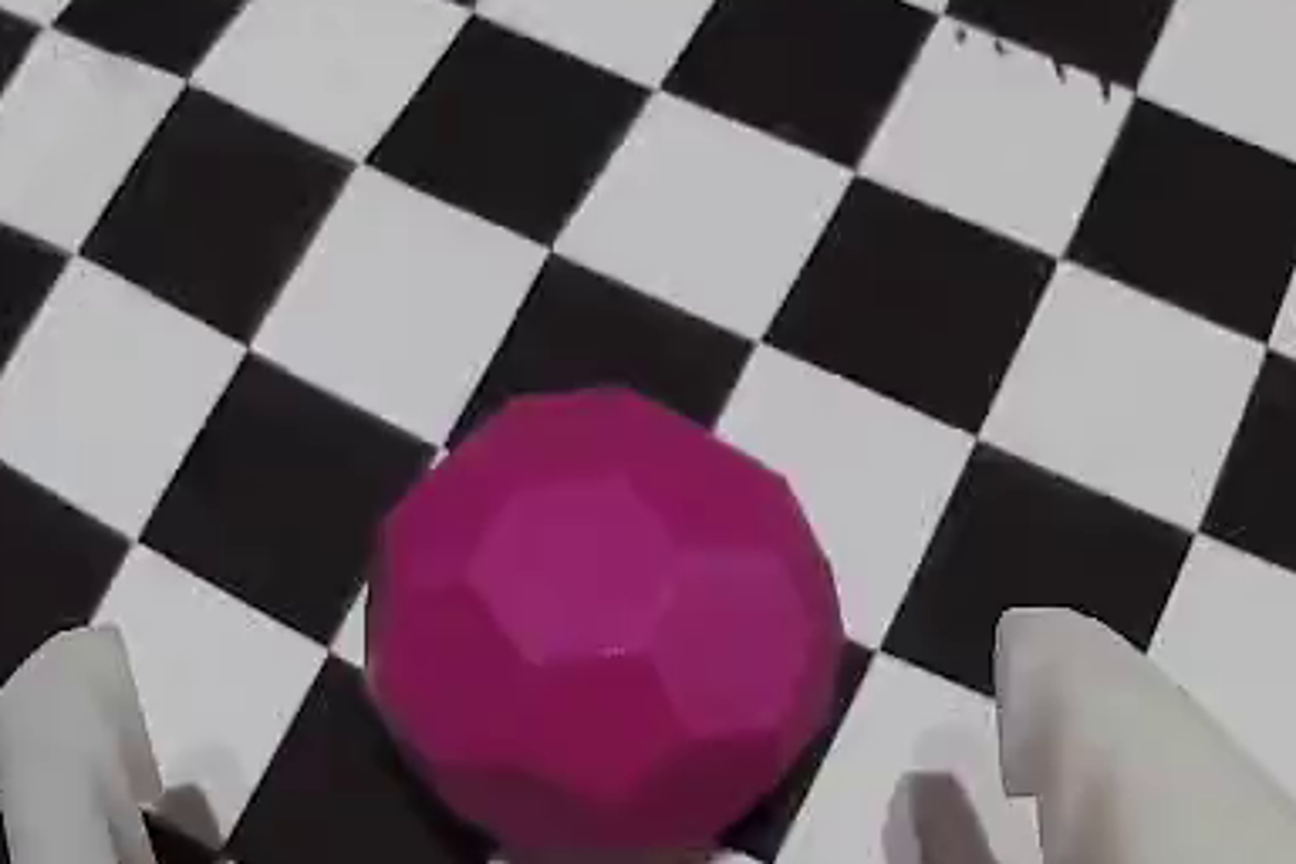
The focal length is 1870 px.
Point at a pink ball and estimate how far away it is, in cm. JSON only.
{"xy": [605, 612], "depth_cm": 11.5}
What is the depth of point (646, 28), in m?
0.17
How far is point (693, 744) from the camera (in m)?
0.12
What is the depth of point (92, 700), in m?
0.11
